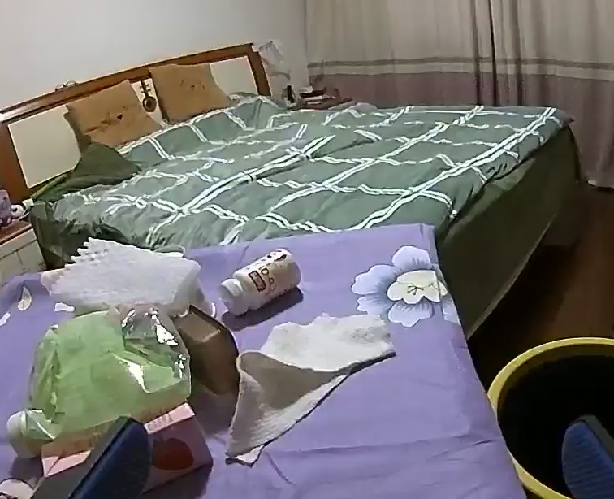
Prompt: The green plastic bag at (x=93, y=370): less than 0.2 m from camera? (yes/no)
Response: No

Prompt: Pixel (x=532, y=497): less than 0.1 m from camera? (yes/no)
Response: No

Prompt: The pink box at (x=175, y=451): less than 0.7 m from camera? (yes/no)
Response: Yes

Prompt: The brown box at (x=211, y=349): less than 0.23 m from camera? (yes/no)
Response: No

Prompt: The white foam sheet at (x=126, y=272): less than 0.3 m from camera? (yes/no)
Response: No

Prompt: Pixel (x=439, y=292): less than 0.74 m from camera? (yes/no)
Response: Yes

